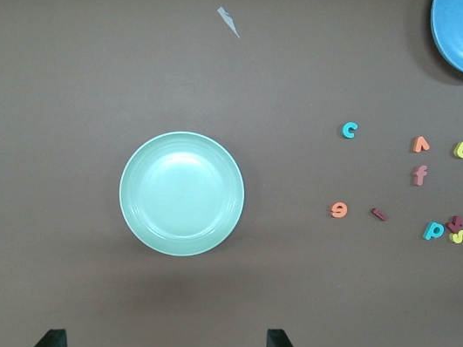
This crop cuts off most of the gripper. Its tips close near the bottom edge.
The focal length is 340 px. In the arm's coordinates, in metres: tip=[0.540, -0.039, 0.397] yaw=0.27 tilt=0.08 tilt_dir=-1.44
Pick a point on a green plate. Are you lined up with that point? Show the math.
Green plate: pixel (180, 193)
Spot straight below the gripper: (185, 206)
Error right in the picture ≈ -0.007 m
Error up in the picture ≈ 0.022 m
Picture right, in the arm's axes = (cos(yaw), sin(yaw)) = (cos(0.27), sin(0.27)) = (0.964, 0.267)
Picture up, in the arm's axes = (-sin(yaw), cos(yaw)) = (-0.267, 0.964)
Move = error right × picture right + error up × picture up = -0.007 × (0.964, 0.267) + 0.022 × (-0.267, 0.964) = (-0.013, 0.019) m
Goal = tip + move = (0.540, -0.039) + (-0.013, 0.019) = (0.527, -0.020) m
Distance to move = √((-0.013)² + 0.019²) = 0.023 m
Lined up (within 0.02 m)? 0.023 ≥ 0.02, so no
